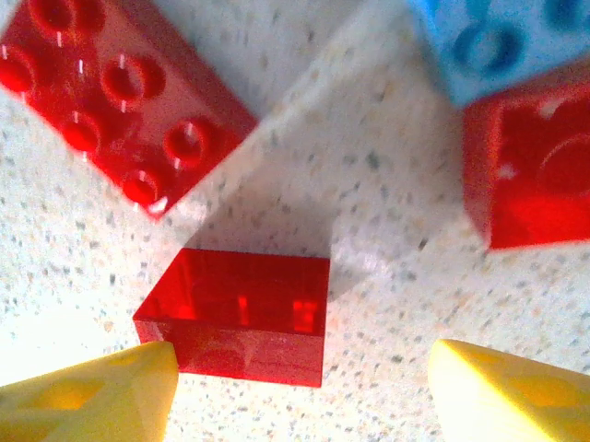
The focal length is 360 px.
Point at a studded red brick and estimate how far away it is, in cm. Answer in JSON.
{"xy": [112, 92], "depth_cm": 7.1}
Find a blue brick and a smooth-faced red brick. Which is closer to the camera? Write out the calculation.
Blue brick: at (498, 41), depth ≈ 6.2 cm
Smooth-faced red brick: at (235, 314), depth ≈ 9.0 cm
Depths: 6.2 < 9.0
Closer: blue brick
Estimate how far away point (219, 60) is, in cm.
8.7
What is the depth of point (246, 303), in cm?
9.4
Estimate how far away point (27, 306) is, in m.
0.138
